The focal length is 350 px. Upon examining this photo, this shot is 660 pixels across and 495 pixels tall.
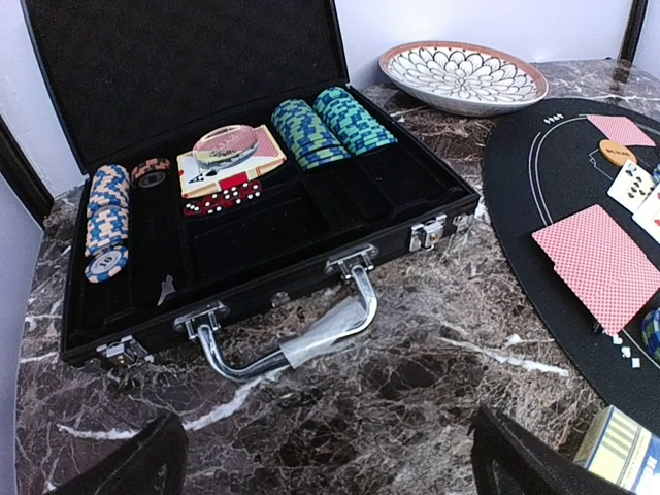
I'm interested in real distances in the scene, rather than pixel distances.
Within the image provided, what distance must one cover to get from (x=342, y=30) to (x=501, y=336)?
1.253ft

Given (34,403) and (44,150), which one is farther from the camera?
(44,150)

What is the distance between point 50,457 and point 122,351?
4.13 inches

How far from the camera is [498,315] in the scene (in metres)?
0.199

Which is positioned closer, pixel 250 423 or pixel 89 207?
pixel 250 423

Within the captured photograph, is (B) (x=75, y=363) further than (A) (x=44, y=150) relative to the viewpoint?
No

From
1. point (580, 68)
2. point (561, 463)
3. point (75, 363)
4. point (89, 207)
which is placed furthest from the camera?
point (580, 68)

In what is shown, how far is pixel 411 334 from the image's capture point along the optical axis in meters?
0.199

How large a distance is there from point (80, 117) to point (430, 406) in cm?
37.8

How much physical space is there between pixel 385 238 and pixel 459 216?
6.0cm

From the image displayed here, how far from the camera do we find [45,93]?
29.2 cm

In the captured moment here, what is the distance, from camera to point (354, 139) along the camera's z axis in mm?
279

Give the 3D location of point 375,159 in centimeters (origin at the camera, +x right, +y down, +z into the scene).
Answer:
(4.4, -7.1, 27.3)

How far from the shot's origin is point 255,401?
0.600 ft

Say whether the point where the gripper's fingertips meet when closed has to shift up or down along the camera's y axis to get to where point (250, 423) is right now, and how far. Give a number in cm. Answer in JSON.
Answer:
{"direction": "down", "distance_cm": 4.1}

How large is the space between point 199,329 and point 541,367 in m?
0.199

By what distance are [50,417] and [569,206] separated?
0.432 metres

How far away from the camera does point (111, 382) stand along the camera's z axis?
0.195 m

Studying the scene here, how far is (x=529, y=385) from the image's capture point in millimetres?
167

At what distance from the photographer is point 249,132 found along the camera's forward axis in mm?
302

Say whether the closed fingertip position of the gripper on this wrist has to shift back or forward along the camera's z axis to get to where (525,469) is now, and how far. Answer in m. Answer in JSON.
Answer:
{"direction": "back", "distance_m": 0.032}

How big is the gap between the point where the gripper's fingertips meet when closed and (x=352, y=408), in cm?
8.9

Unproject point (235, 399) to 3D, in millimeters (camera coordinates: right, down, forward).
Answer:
(-48, 85, 185)

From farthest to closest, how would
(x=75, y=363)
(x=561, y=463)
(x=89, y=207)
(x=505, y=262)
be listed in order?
1. (x=89, y=207)
2. (x=505, y=262)
3. (x=75, y=363)
4. (x=561, y=463)

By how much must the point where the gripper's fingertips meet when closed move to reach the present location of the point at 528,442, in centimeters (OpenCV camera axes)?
(4.7, -0.8, -2.7)

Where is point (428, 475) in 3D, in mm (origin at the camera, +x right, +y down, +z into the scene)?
(54, 113, 146)

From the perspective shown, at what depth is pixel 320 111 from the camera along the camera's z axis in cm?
31.9
